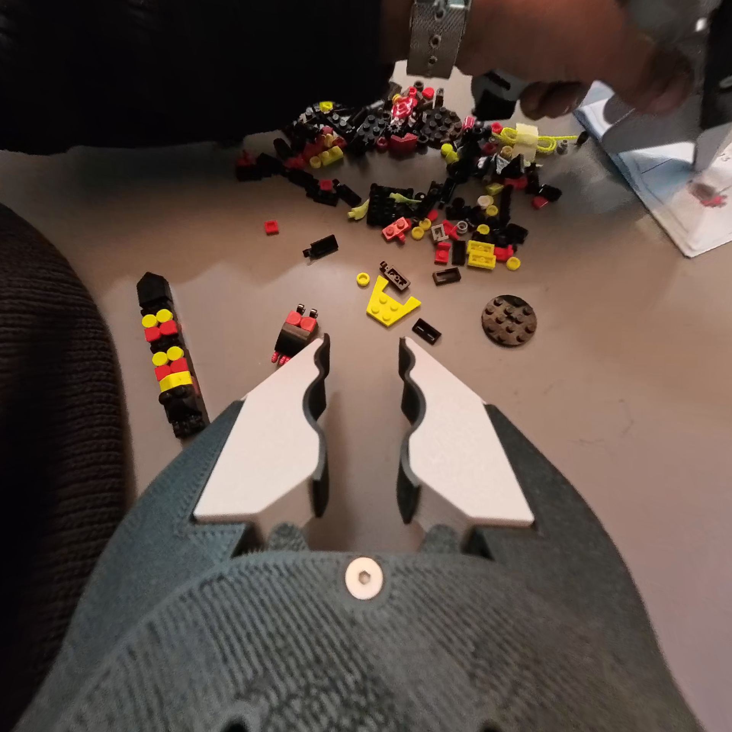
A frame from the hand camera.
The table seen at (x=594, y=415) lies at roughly 17.2 centimeters from the camera.
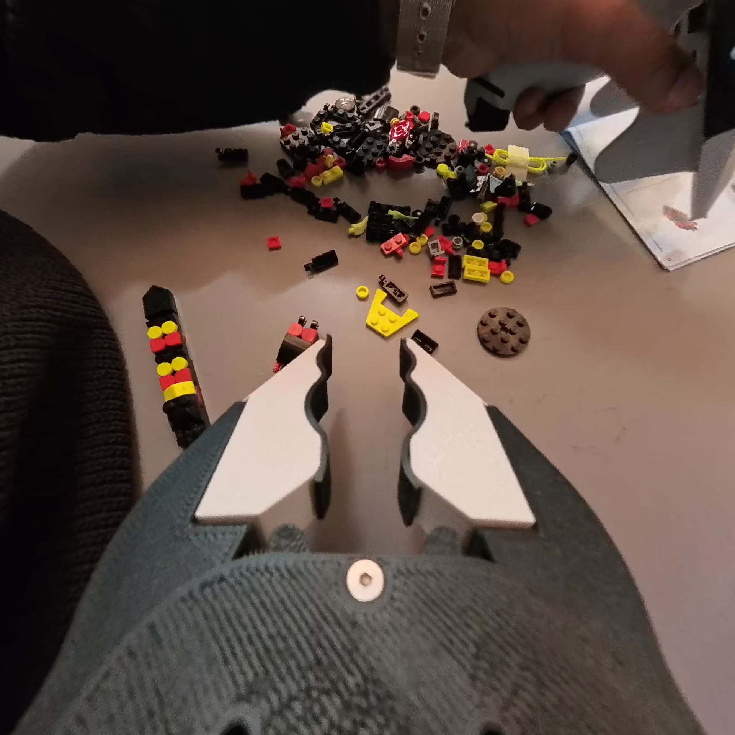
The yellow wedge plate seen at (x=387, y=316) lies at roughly 19.1 centimeters from the camera.
